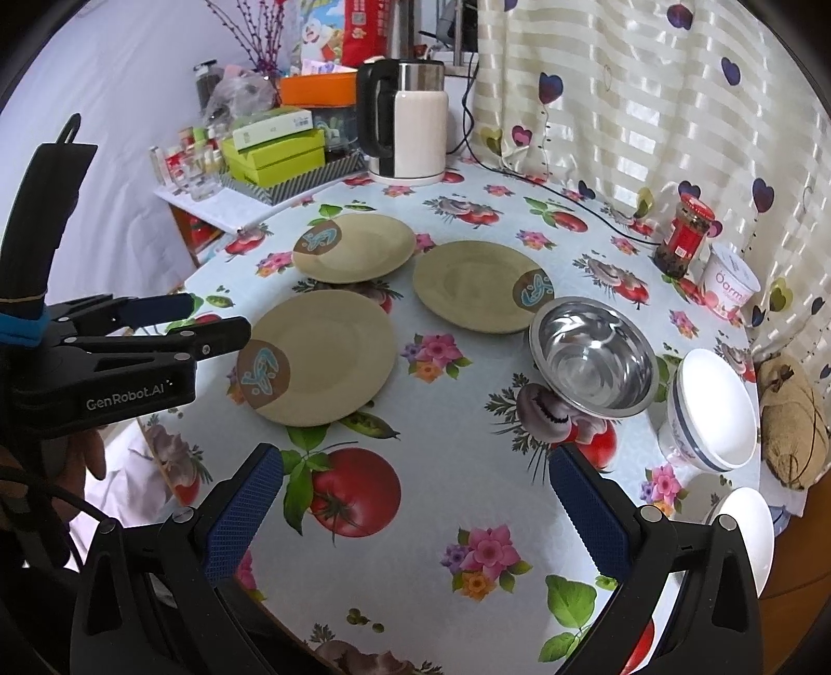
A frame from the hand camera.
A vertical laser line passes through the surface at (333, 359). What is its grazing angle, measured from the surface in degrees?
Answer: 88
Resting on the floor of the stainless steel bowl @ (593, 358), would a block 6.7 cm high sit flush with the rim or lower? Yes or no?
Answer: No
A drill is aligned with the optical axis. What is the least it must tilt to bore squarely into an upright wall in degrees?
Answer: 50
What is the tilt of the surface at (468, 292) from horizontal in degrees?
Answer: 6
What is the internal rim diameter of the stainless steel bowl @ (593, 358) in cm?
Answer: 11.4
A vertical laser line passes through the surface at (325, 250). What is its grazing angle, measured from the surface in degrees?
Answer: 81
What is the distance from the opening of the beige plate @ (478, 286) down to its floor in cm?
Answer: 1.2
